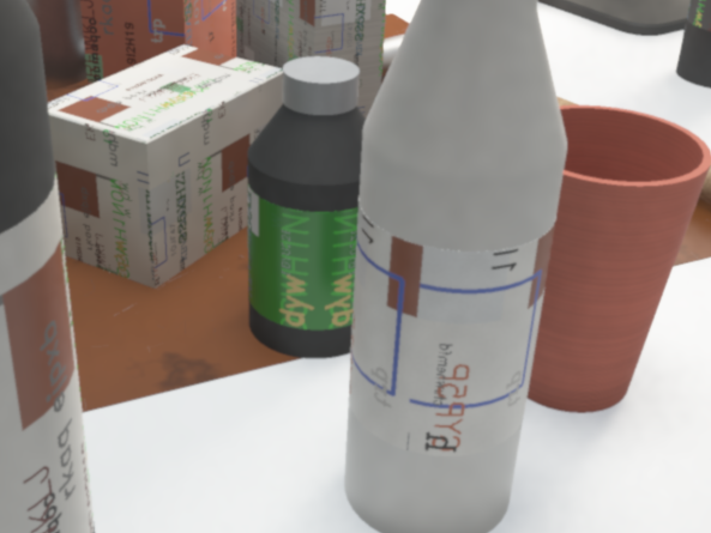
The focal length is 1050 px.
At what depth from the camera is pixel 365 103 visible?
544mm

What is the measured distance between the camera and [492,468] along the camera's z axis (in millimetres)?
344

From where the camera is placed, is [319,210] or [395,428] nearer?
[395,428]

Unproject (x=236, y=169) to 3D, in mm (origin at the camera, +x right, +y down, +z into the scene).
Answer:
(-59, -48, 518)

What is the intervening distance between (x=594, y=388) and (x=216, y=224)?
0.204 meters

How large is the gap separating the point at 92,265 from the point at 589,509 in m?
0.260

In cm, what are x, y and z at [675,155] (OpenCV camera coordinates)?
(12.3, -4.3, 40.7)

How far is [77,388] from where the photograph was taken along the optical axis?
0.273m

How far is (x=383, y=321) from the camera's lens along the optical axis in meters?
0.319

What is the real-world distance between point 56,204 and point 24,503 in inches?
2.94

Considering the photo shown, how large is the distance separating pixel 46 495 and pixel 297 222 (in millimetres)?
177

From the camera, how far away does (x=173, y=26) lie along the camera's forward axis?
591mm

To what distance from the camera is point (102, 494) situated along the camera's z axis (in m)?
0.368

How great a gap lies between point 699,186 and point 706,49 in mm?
409

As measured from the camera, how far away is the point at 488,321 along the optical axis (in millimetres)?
310

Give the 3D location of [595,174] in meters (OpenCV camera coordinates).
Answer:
(0.098, -0.038, 0.430)

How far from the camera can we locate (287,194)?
1.338ft

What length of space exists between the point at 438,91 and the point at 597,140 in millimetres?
160

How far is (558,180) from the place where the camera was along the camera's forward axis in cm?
30.3
